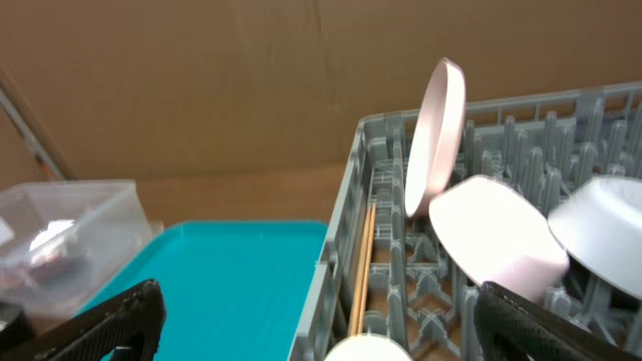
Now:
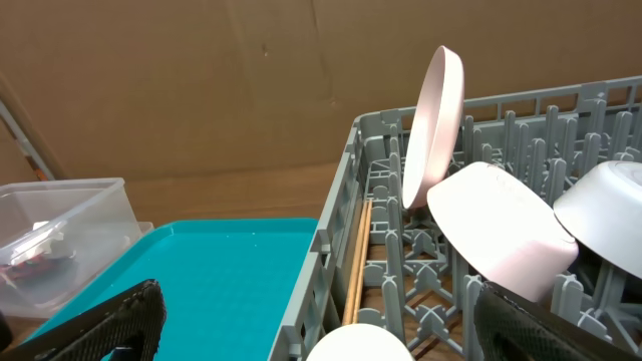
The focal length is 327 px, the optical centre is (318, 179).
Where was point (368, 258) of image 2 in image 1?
[372, 262]
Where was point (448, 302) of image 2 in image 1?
[448, 307]
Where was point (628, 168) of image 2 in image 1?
[618, 186]
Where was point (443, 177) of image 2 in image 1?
[445, 189]
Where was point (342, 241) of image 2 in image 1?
[348, 247]
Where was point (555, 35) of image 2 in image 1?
[555, 43]
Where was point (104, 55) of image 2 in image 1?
[111, 57]
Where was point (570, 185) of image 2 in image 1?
[566, 192]
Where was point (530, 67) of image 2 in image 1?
[530, 73]
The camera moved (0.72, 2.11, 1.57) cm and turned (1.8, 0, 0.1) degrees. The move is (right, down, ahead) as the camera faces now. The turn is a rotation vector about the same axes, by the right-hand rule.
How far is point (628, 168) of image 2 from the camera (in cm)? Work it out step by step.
In image 1: (618, 186)
Lens distortion: small
Without the rotation = (618, 186) rotated by (-1.8, 0, -0.1) degrees = (618, 196)
Disparity in y = 196 − 168 = 28 px
Pixels from centre = 196 − 179 = 17 px
Depth = (focal length × move down − pixels from centre × move ahead) / disparity = (327 × 2.11 − 17 × 1.57) / 28 = (689.97 − 26.69) / 28 = 663.28 / 28 = 23.7 cm
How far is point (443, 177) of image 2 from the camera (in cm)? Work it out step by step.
In image 1: (445, 189)
Lens distortion: small
Without the rotation = (445, 189) rotated by (-1.8, 0, -0.1) degrees = (445, 199)
Disparity in y = 199 − 177 = 22 px
Pixels from centre = 199 − 179 = 20 px
Depth = (focal length × move down − pixels from centre × move ahead) / disparity = (327 × 2.11 − 20 × 1.57) / 22 = (689.97 − 31.4) / 22 = 658.57 / 22 = 29.9 cm
